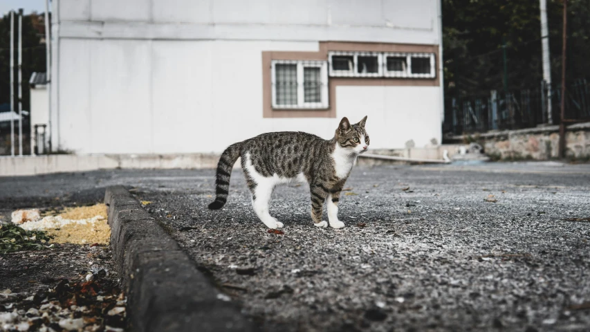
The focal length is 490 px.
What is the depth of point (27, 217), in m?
4.03
